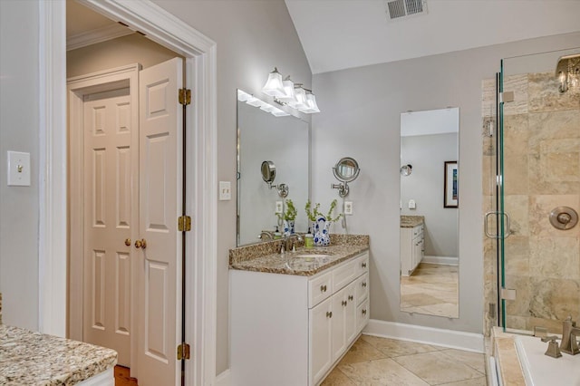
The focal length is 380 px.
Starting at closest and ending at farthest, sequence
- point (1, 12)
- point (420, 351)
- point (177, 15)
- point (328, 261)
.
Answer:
point (1, 12) → point (177, 15) → point (328, 261) → point (420, 351)

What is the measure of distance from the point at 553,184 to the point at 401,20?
1.69 meters

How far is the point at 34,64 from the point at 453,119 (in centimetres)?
291

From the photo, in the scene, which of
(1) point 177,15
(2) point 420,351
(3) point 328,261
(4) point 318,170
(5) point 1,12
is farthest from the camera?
(4) point 318,170

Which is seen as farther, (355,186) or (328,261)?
(355,186)

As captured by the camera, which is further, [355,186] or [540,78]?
[355,186]

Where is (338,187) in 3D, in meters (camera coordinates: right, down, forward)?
(0.45, -0.06, 3.54)

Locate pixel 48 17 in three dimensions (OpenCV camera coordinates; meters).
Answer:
(-0.88, -0.64, 1.39)

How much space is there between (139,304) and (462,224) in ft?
8.33

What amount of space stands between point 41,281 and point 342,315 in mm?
1906

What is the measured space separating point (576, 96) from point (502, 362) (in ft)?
5.89

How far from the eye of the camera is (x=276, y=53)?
9.99 ft

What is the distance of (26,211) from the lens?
1.33 metres

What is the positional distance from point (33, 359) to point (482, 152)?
3144 millimetres

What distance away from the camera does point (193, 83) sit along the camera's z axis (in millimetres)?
2219

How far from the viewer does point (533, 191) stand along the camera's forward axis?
8.55 feet

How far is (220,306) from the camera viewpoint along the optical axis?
2336 mm

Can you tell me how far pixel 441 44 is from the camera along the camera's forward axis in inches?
124

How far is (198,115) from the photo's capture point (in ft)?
7.23

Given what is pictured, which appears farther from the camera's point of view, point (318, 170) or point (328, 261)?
point (318, 170)

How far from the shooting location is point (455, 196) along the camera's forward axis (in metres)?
3.15

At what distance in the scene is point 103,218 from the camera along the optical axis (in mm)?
2932

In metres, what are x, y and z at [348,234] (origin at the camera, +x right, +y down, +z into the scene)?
(0.54, 0.38, 3.52)
